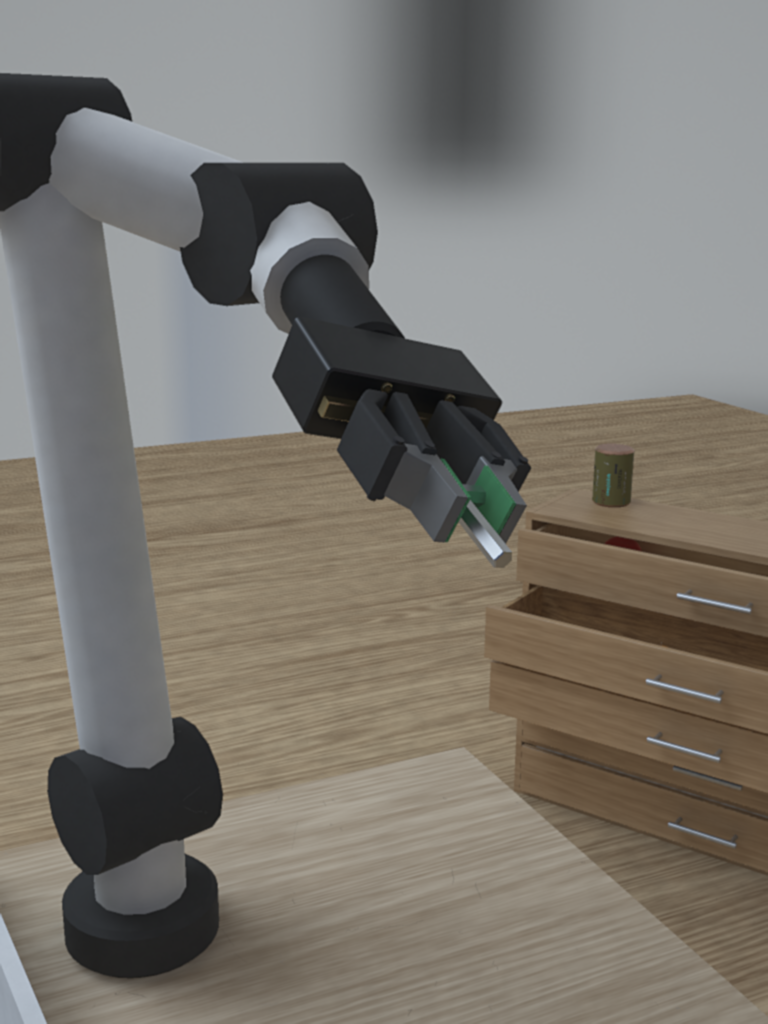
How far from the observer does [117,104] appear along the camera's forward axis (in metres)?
0.72

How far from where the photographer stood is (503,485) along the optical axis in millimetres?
507

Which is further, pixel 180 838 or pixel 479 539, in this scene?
pixel 180 838

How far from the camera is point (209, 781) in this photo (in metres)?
0.78

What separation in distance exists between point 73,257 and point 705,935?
5.618 ft

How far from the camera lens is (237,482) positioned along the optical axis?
15.416 feet

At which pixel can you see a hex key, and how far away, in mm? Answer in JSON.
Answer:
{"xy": [483, 529], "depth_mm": 485}

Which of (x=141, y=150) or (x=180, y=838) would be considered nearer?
(x=141, y=150)

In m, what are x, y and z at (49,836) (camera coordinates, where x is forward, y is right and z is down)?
(2.281, -0.631, 0.612)

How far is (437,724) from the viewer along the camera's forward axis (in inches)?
107.79

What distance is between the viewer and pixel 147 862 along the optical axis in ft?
2.53

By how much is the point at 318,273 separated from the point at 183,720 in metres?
0.34

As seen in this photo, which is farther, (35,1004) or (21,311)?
(21,311)

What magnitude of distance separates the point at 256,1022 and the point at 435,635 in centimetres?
251.3

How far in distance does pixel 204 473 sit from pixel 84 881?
4063 mm

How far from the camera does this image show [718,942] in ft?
6.54

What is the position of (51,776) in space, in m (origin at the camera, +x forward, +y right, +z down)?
(0.779, -0.214, 0.170)

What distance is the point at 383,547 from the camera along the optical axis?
3.95 metres
